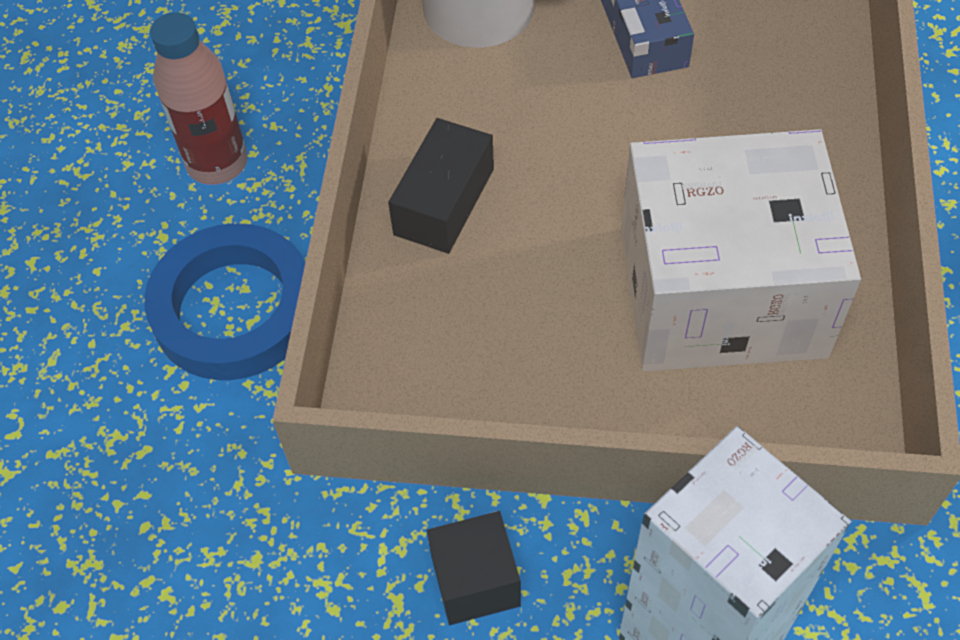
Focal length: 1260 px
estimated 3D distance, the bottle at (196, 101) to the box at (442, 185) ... 17.7 centimeters
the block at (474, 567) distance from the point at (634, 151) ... 28.5 centimeters
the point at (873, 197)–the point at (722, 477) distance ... 39.3 centimeters
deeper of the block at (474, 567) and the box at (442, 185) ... The box
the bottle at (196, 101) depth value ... 86.0 centimeters
